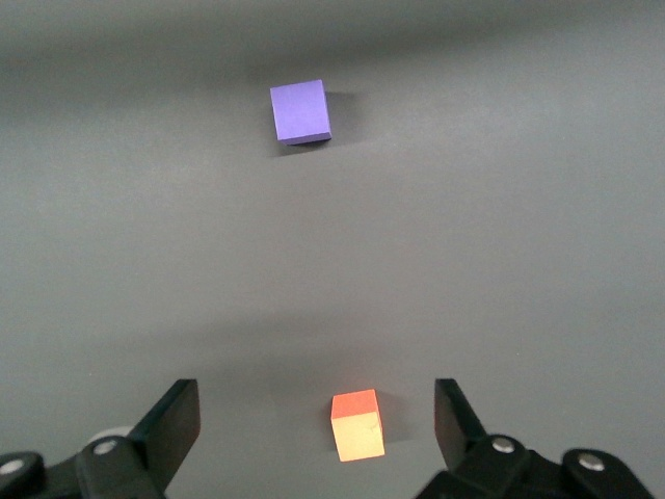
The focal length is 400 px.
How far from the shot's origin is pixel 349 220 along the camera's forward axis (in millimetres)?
537

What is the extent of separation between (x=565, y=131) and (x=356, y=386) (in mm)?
438

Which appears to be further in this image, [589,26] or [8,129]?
[8,129]

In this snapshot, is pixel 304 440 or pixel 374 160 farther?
pixel 304 440

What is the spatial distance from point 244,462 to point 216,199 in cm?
39.2

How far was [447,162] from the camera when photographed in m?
0.520

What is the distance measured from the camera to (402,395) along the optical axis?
1.877 feet

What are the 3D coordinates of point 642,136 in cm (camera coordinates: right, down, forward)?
(38.9, -14.5, 50.4)

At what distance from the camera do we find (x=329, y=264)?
0.547 m

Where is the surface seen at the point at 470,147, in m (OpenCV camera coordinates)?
(0.173, -0.134, 0.515)

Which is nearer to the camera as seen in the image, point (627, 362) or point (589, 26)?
point (589, 26)

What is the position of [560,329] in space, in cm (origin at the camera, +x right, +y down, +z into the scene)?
(30.9, 10.7, 54.7)

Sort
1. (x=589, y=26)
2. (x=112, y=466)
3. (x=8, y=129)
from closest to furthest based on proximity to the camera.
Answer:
(x=112, y=466), (x=589, y=26), (x=8, y=129)

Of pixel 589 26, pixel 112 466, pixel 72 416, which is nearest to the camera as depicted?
pixel 112 466

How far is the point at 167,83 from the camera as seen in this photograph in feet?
1.706

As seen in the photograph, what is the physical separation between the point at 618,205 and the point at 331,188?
374mm

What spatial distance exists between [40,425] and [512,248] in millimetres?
739

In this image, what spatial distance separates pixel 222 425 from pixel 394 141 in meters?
0.473

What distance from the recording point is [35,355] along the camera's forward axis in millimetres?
588

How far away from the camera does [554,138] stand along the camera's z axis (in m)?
0.509

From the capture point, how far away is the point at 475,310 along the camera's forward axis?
1.798 feet

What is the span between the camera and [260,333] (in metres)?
0.567

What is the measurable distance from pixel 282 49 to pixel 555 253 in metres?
0.444
